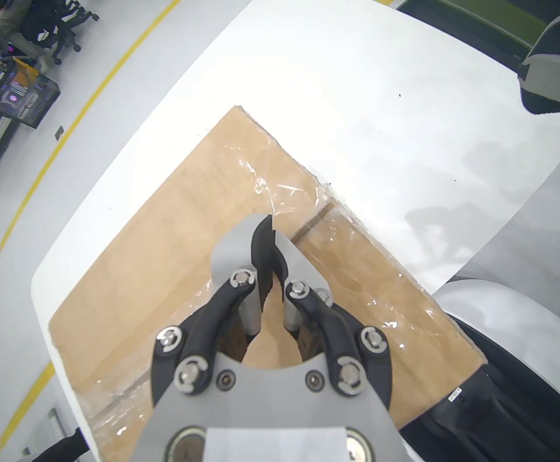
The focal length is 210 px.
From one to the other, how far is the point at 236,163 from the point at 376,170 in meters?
0.214

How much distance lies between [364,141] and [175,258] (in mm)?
293

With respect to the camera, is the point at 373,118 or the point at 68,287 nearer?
the point at 373,118

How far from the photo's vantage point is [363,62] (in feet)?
1.037

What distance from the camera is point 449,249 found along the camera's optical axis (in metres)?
0.249

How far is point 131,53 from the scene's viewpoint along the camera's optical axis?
1547 millimetres

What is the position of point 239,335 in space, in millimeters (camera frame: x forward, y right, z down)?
(87, -14, 43)

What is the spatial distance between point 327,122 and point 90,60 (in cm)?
265.8

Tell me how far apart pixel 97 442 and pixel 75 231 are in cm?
47.5

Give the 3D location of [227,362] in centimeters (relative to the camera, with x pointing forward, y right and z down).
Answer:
(6.4, -1.4, 4.0)

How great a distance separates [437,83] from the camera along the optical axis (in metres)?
0.278

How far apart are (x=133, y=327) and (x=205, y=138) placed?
0.175 m

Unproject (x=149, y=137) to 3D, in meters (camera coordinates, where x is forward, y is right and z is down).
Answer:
(0.434, -0.262, -0.203)

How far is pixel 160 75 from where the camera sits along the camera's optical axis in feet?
4.533

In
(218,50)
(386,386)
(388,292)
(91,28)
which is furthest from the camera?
(91,28)

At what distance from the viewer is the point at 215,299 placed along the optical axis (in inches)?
3.32

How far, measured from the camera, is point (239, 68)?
1.267 ft

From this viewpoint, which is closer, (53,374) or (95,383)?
(95,383)

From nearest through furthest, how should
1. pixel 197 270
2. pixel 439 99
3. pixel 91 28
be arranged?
pixel 197 270, pixel 439 99, pixel 91 28

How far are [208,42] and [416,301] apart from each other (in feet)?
5.949

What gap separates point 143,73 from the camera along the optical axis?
144.7 cm

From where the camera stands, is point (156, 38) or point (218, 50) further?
point (156, 38)

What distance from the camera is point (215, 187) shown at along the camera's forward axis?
0.558 feet
